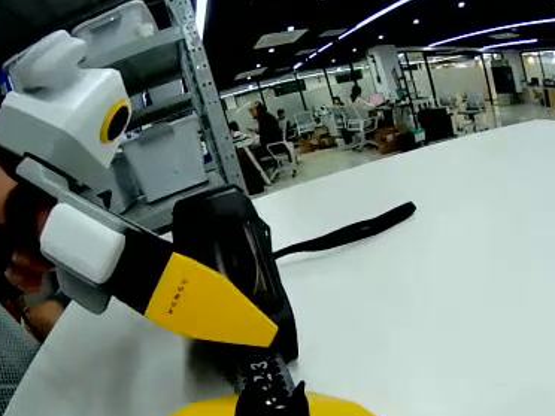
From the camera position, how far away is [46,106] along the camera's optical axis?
4.59 inches

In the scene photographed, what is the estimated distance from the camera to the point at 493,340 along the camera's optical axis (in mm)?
110

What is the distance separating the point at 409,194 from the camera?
13.03 inches

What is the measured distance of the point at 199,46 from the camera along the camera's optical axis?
0.840 metres

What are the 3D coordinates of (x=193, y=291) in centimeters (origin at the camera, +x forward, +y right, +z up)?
(11.1, -3.1, -3.1)

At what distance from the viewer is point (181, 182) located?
1110mm

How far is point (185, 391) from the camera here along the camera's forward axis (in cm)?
13.7

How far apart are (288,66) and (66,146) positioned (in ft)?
20.171

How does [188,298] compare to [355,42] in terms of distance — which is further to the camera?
[355,42]

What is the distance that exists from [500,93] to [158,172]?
6528mm

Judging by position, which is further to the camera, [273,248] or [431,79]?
[431,79]

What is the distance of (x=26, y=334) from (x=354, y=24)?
6052 mm

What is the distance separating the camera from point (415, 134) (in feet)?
13.299

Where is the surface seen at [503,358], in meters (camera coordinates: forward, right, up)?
(0.098, 0.098, -0.061)

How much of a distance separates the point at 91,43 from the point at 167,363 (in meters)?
1.182

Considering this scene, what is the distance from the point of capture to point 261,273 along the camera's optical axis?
0.137 meters

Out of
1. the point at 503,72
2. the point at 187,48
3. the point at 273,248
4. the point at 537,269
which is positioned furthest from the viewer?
the point at 503,72

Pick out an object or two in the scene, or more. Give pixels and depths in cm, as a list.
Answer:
- blade [257, 380]: 11.5 cm
